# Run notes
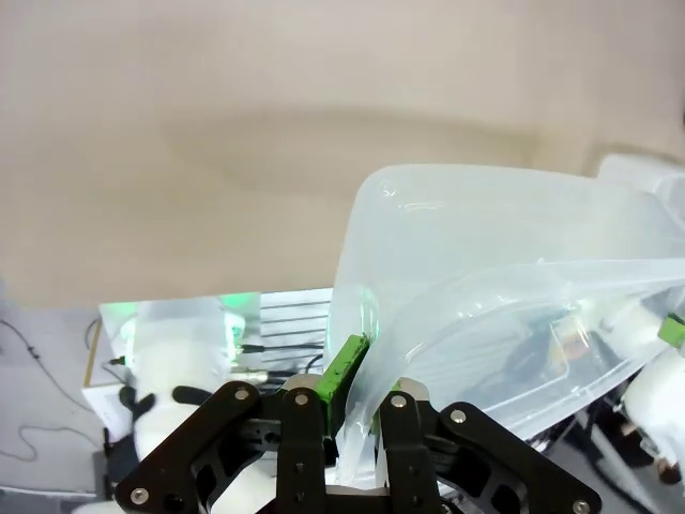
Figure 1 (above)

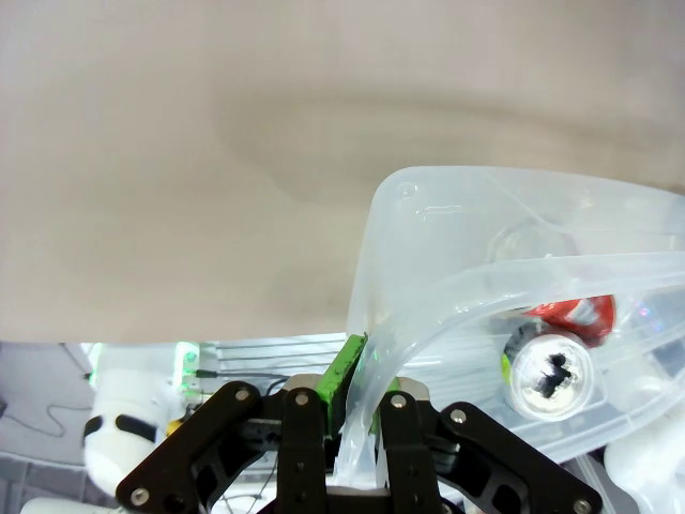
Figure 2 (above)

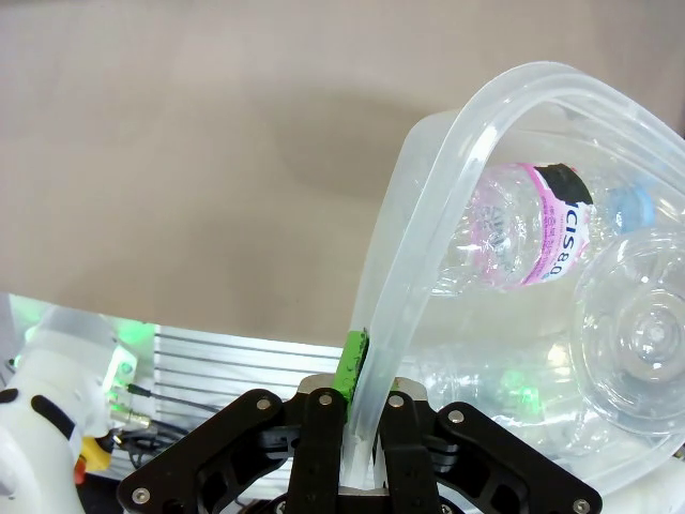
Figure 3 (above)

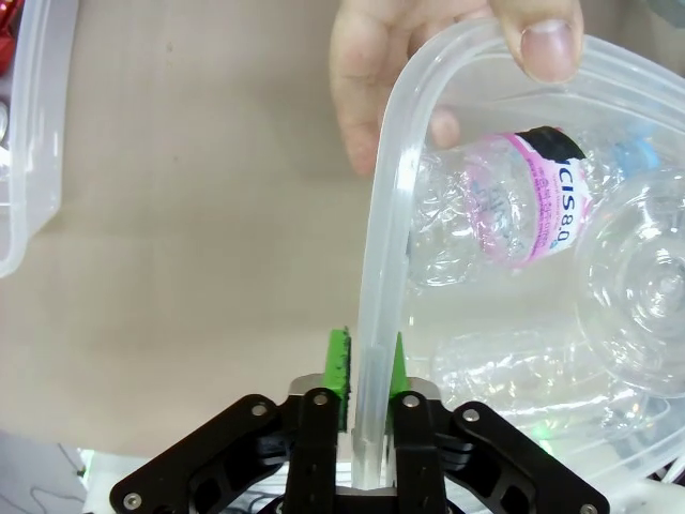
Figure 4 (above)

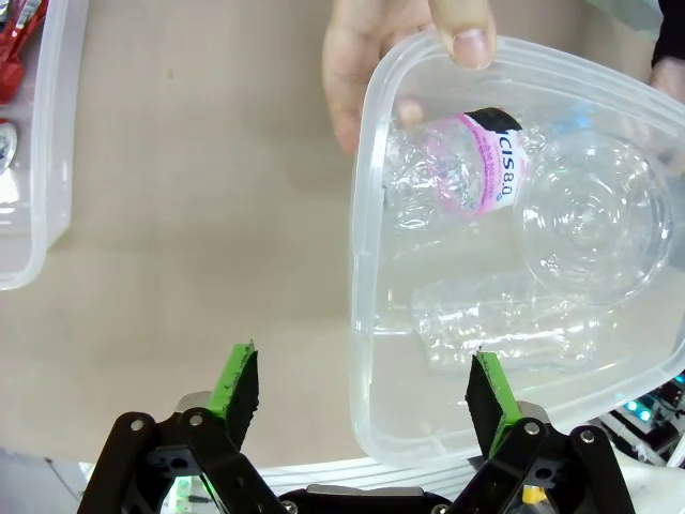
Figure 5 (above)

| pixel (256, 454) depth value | 0.413m |
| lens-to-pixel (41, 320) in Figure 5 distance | 0.313m |
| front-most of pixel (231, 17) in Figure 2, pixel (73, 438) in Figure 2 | Pixel (231, 17) in Figure 2 |
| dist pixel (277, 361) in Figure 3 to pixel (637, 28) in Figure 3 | 0.672m |
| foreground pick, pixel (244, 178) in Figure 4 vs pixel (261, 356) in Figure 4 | Pixel (244, 178) in Figure 4 |
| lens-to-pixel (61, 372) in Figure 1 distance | 1.399m |
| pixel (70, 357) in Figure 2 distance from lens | 1.556m |
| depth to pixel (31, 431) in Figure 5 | 0.341m |
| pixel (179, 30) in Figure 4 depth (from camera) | 0.246m |
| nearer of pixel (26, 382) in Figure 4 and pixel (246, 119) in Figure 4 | Pixel (246, 119) in Figure 4 |
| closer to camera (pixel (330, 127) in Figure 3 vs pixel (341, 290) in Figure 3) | Pixel (330, 127) in Figure 3 |
